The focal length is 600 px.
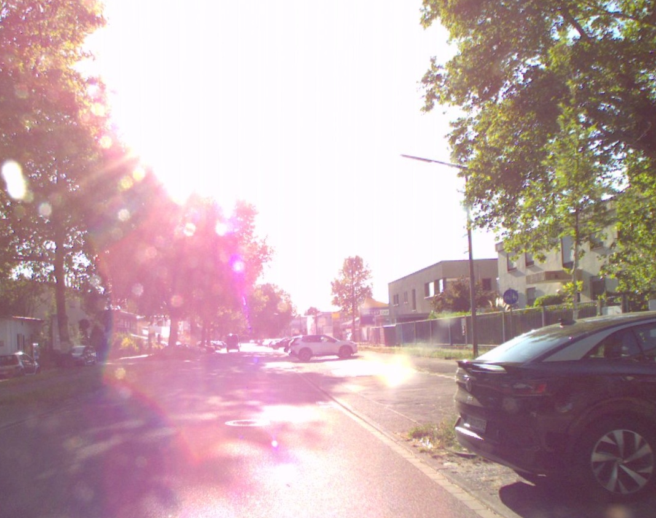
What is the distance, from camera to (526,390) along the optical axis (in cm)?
547

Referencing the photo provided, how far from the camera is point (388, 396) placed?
15.1 meters

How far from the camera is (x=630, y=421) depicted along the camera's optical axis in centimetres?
545

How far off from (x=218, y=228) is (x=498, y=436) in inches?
2026

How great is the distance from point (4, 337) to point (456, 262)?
39.3 metres

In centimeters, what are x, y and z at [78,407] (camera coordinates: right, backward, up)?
(-687, -1516, -398)

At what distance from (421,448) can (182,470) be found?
3.25m

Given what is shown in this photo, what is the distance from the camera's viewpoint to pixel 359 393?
16.3 metres

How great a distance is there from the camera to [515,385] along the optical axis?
552cm

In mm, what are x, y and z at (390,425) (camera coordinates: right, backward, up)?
(1035, -10339, -2881)

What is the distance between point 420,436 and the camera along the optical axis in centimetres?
894

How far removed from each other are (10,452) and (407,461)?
607cm

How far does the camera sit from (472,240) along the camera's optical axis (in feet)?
86.1

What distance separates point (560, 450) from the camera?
5337mm

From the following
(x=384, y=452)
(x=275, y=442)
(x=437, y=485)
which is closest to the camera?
(x=437, y=485)

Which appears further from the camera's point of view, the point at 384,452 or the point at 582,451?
the point at 384,452

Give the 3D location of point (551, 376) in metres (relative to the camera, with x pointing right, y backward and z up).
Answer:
(1.93, -5.47, -1.05)

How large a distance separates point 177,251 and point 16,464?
45558 mm

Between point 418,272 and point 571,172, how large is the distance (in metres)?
57.1

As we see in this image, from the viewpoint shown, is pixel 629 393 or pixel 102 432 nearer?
pixel 629 393

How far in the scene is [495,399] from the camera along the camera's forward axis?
5.79 meters

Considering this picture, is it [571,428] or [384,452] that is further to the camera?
[384,452]

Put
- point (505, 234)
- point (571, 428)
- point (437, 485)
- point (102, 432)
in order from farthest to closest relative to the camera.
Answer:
point (505, 234)
point (102, 432)
point (437, 485)
point (571, 428)
